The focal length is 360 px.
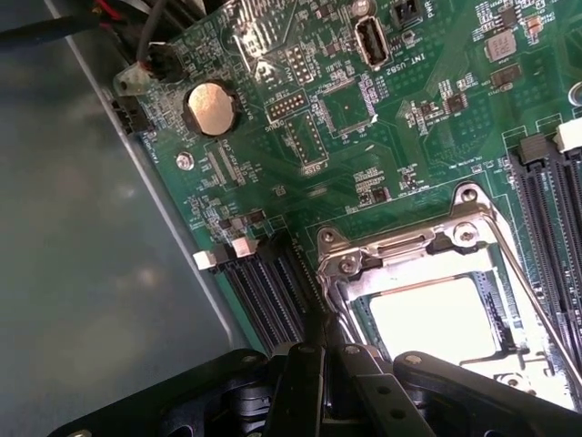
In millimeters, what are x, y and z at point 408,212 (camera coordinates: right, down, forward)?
(45, -4, 138)

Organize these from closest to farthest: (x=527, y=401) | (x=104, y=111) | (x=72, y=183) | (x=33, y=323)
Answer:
(x=527, y=401)
(x=33, y=323)
(x=72, y=183)
(x=104, y=111)

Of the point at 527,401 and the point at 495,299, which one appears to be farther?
the point at 495,299

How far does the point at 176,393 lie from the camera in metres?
0.086

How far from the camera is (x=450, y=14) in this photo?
0.110m

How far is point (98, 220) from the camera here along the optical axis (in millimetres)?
130

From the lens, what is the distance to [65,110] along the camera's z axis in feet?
0.429

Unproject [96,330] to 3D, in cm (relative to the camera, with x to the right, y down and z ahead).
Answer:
(-6.4, 3.6, 11.8)

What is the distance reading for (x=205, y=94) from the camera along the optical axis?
0.136 m

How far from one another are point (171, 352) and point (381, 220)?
0.099 meters

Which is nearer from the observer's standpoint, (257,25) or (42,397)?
(42,397)

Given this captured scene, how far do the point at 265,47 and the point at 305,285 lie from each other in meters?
0.097

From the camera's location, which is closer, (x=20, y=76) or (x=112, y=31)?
(x=20, y=76)

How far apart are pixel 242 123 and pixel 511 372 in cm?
14.9

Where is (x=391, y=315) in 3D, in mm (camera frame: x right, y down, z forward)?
(42, 38, 148)

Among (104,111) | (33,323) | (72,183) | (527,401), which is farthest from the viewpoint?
(104,111)

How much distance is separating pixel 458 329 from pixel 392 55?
0.106 m

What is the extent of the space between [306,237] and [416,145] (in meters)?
0.057

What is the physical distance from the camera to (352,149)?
134 millimetres

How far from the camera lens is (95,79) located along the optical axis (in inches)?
5.74

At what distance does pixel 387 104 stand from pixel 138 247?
0.110 metres

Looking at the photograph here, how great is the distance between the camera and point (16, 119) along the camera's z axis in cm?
11.3

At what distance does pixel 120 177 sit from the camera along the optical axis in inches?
5.72
